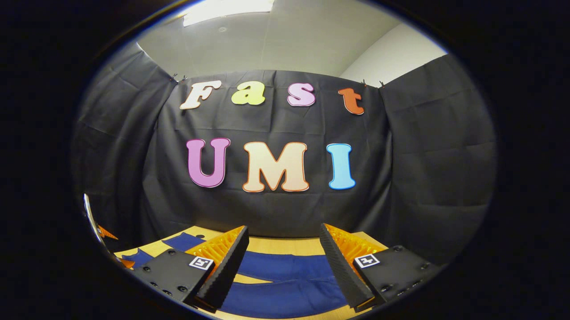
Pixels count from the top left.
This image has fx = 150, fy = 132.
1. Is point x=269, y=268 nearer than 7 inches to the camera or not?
No
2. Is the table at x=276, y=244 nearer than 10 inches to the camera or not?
No
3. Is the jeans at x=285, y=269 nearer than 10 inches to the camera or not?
No
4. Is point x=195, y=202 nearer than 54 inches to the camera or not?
Yes
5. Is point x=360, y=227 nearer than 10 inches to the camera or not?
No
